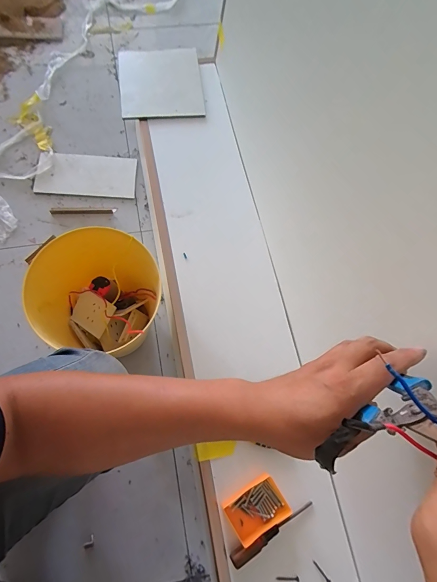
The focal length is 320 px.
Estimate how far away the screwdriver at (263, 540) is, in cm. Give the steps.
Edge pixels: (232, 563), (310, 501)
Actual size parallel to the image plane ~ 15.7 cm
Size in pixels = sqrt((310 - 232)**2 + (563 - 501)**2) = 100 px
Distance from the camera = focal length * actual size / size in pixels = 320 * 15.7 / 100 = 50.2 cm
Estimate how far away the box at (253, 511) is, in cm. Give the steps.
Edge pixels: (232, 527), (280, 491)
Actual size parallel to the image plane ~ 9.7 cm
Size in pixels = sqrt((280 - 232)**2 + (527 - 491)**2) = 60 px
Distance from the camera = focal length * actual size / size in pixels = 320 * 9.7 / 60 = 51.7 cm
